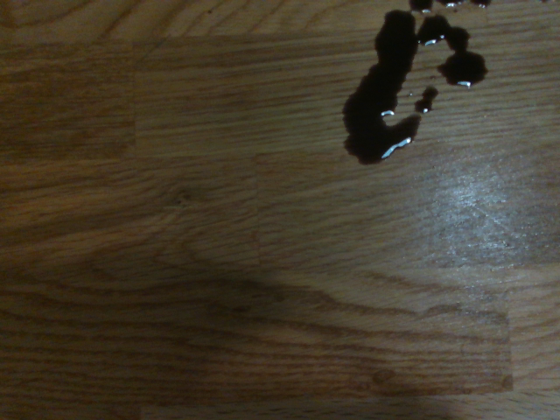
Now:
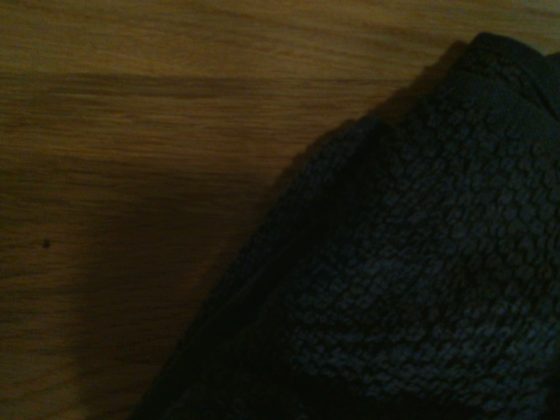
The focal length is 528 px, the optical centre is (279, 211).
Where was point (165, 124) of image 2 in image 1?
out of view
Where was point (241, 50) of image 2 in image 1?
out of view
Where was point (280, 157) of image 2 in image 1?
out of view
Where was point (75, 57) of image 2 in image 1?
out of view
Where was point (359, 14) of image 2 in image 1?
out of view
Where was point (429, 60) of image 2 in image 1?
out of view
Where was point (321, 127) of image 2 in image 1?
out of view
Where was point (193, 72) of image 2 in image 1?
out of view
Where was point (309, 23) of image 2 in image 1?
out of view
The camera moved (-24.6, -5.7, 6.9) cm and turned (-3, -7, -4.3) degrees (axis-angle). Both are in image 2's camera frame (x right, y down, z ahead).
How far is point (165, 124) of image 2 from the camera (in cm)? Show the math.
In image 1: out of view, so can't triangulate
Depth ≈ 17.8 cm
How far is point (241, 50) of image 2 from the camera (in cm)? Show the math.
In image 1: out of view, so can't triangulate
Depth ≈ 17.5 cm
